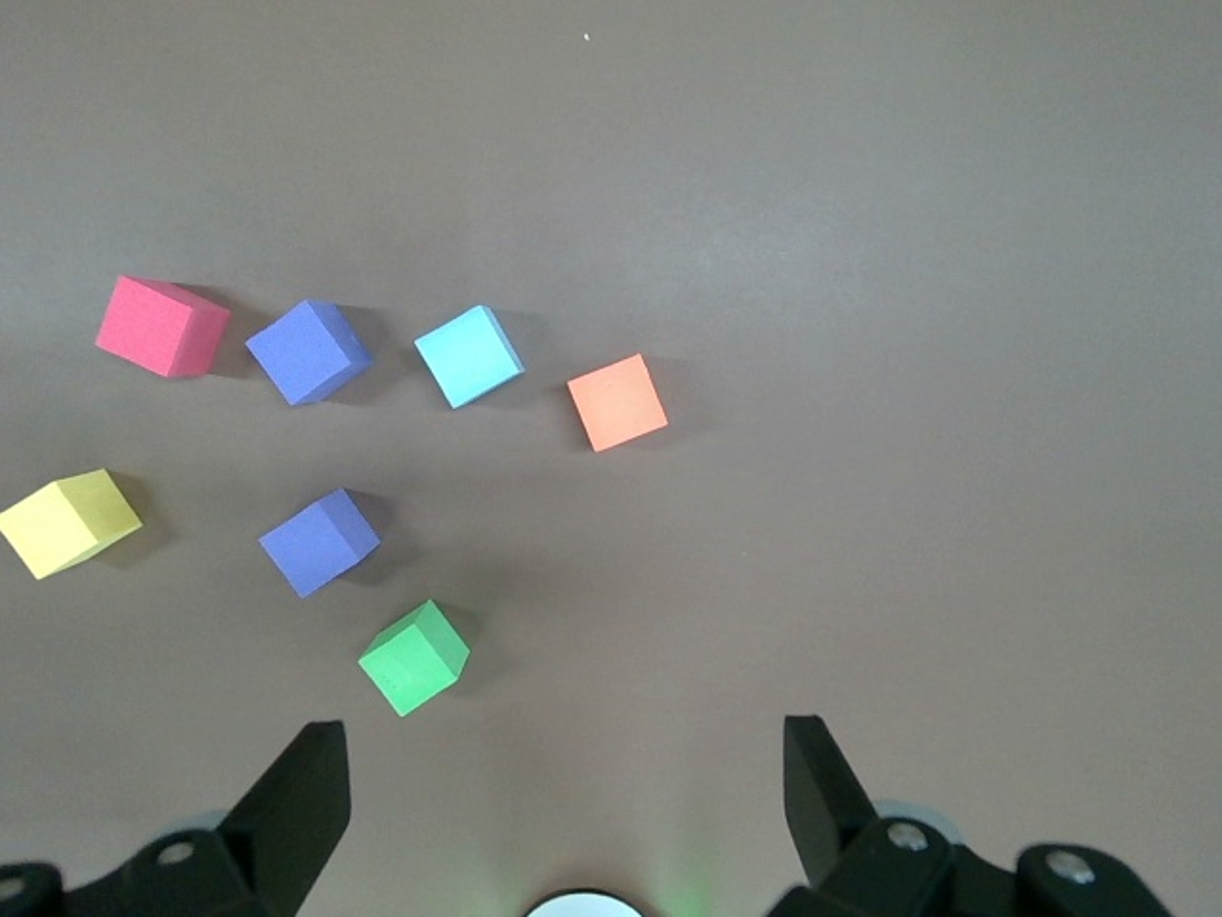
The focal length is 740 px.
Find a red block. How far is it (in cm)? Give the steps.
Location: (159, 325)
Edges: (148, 368), (177, 287)
Size in the image = sqrt((177 - 148)^2 + (368 - 287)^2) = 86 px
True size ≈ 6.8 cm
Distance = focal length * true size / size in the image = 740 * 6.8 / 86 = 58.5 cm
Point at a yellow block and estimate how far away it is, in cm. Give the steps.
Location: (73, 516)
Edges: (46, 485), (88, 556)
Size in the image = sqrt((88 - 46)^2 + (556 - 485)^2) = 82 px
True size ≈ 6.5 cm
Distance = focal length * true size / size in the image = 740 * 6.5 / 82 = 58.7 cm
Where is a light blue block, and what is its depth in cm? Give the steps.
Location: (468, 354)
Edges: (435, 375), (504, 336)
Size in the image = sqrt((504 - 435)^2 + (375 - 336)^2) = 79 px
True size ≈ 6.3 cm
Distance = focal length * true size / size in the image = 740 * 6.3 / 79 = 59.0 cm
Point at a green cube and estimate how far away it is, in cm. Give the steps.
Location: (413, 660)
Edges: (378, 686), (454, 630)
Size in the image = sqrt((454 - 378)^2 + (686 - 630)^2) = 94 px
True size ≈ 7.6 cm
Distance = focal length * true size / size in the image = 740 * 7.6 / 94 = 59.8 cm
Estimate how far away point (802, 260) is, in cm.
62.1
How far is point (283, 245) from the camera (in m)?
0.619
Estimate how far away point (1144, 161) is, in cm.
60.8
